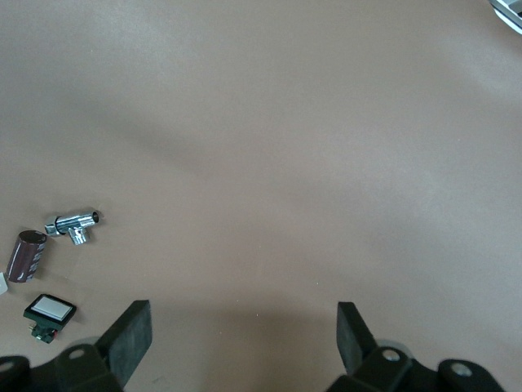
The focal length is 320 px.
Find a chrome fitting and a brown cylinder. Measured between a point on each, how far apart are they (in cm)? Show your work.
Chrome fitting: at (73, 224), depth ≈ 38.3 cm
Brown cylinder: at (29, 245), depth ≈ 38.2 cm
Gap in the image plane ≈ 5.9 cm
Depth gap = 38.3 − 38.2 = 0.1 cm
Distance = √(gap in the image plane² + depth gap²) = √(5.9² + 0.1²) = 5.9 cm
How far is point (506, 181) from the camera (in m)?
0.410
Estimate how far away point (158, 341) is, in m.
0.452
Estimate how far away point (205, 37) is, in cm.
35.4
